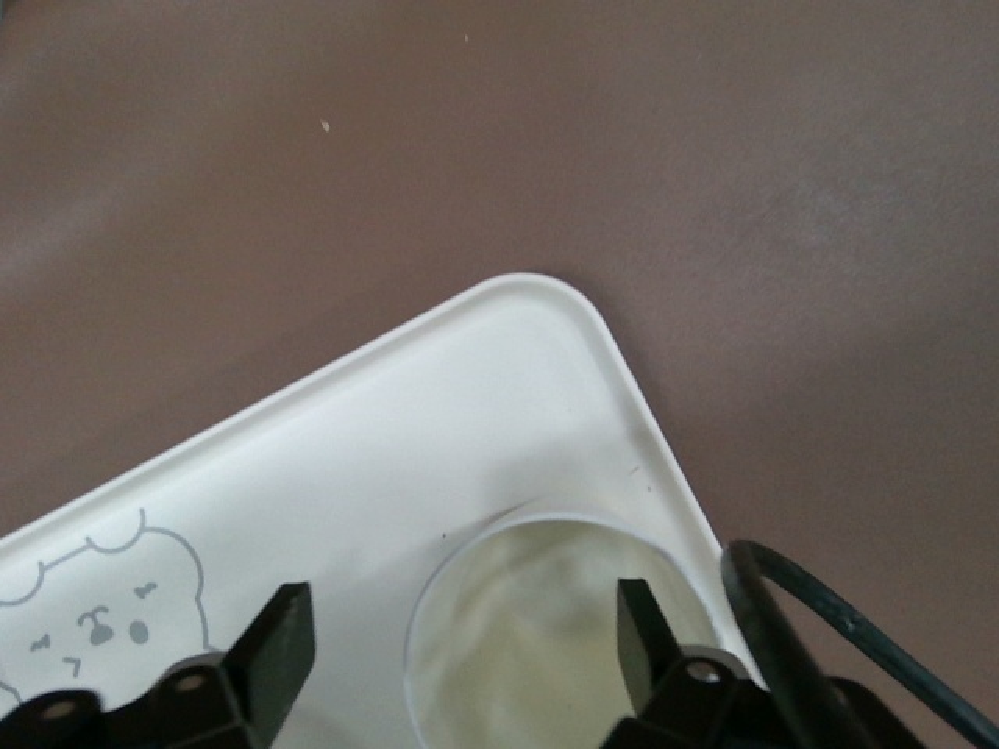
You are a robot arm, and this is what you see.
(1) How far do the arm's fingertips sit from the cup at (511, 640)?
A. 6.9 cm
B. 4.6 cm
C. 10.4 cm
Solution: A
